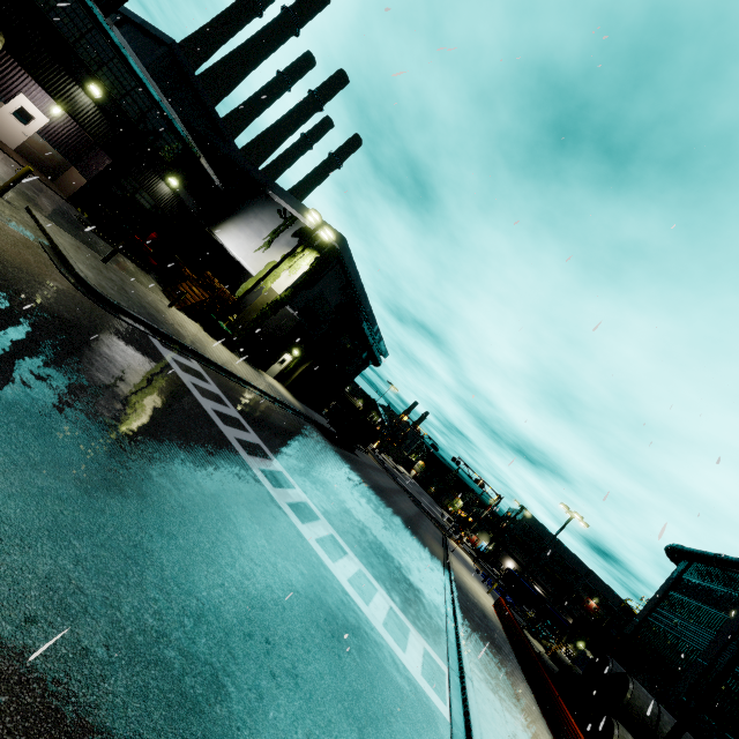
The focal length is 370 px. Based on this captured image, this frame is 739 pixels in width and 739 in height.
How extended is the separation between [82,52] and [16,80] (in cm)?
369

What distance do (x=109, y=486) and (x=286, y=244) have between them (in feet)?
76.6

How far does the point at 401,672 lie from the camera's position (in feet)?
27.8

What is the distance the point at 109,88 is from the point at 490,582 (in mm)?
53147

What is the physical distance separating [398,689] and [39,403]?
28.7 feet

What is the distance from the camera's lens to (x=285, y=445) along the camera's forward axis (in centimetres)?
1722

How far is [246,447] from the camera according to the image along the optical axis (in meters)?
12.4

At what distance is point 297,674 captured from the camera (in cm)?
568

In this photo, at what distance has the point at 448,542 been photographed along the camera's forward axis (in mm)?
42875

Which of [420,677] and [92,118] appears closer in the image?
[420,677]

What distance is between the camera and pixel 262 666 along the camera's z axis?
524 cm

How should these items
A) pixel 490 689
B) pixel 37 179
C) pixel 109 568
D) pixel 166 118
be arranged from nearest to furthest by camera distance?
1. pixel 109 568
2. pixel 490 689
3. pixel 37 179
4. pixel 166 118

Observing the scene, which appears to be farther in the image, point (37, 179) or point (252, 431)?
point (37, 179)

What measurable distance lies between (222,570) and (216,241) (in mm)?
32476

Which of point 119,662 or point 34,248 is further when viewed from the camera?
point 34,248

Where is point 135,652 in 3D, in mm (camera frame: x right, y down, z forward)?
(-2502, 3033, 3953)

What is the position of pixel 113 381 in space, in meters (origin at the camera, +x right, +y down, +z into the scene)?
(-5.87, 0.28, 8.48)

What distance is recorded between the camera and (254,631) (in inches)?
224

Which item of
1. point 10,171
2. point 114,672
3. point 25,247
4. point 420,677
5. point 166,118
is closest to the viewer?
point 114,672

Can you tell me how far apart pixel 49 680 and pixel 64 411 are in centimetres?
431

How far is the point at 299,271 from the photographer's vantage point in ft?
81.1

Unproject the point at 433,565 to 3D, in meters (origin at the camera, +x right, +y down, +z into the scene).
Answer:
(4.12, 12.57, 23.73)

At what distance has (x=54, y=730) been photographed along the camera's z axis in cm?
295
